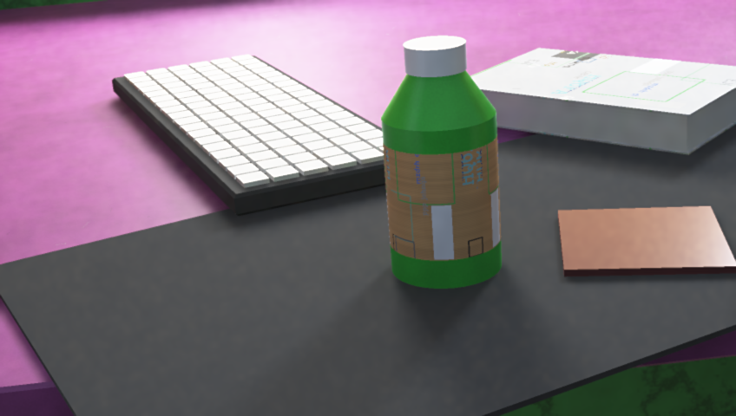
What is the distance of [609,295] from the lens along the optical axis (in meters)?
0.549

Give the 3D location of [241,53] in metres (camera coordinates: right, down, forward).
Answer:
(-0.122, -0.150, 1.127)

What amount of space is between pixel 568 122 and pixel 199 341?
349mm

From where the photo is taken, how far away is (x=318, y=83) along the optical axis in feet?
3.250

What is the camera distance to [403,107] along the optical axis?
55.3cm

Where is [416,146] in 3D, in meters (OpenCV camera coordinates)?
(0.023, -0.029, 0.548)

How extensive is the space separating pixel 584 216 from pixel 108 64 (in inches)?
24.72

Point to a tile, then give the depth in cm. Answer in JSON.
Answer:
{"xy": [643, 242], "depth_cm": 59.7}

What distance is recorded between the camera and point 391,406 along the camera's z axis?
1.531 ft

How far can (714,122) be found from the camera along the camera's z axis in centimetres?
76.3

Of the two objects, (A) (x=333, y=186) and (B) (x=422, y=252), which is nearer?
(B) (x=422, y=252)

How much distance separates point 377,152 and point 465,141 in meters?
0.188

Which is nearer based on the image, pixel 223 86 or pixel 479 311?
pixel 479 311

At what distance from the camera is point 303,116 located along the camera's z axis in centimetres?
82.1

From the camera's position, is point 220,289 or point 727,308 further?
point 220,289

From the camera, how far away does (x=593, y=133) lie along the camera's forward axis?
775mm

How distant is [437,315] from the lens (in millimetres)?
543

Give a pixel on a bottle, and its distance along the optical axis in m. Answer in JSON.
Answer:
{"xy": [441, 171], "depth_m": 0.549}

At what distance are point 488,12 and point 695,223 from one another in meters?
0.650
